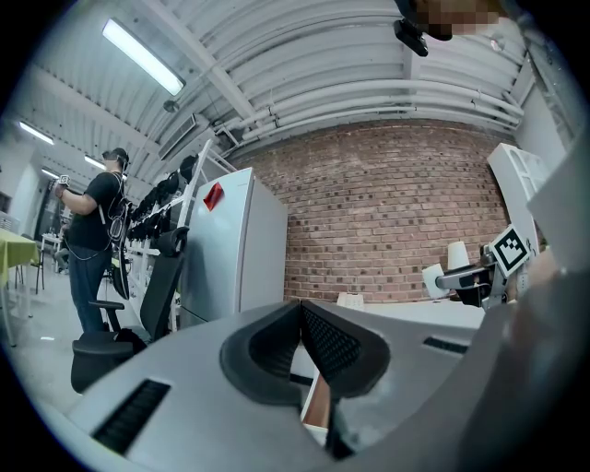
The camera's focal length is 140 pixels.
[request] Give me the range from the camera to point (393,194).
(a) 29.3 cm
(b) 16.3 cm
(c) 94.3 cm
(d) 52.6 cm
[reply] (c)
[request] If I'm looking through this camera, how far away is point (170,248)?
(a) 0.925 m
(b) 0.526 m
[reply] (b)
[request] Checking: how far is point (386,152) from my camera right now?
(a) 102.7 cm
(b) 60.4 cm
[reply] (a)
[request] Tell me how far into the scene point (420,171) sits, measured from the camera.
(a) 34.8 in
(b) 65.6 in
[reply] (a)
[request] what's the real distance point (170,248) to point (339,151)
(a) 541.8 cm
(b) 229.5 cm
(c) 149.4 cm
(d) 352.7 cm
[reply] (c)
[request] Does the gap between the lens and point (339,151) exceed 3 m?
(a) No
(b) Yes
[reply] (a)
